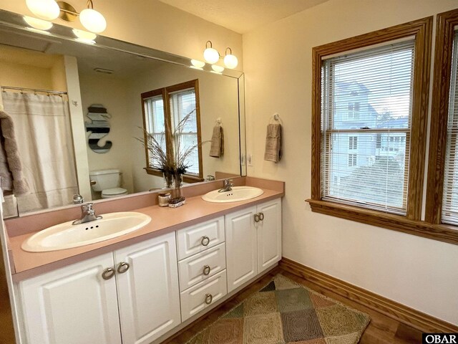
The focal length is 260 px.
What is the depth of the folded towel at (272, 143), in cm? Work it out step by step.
Edges: (274, 123), (272, 162)
Physical size ~ 35.8 cm
Apparent size = sqrt((274 - 272)**2 + (162 - 123)**2) = 39 px
Distance from the camera = focal length * physical size / apparent size = 260 * 35.8 / 39 = 238.7 cm
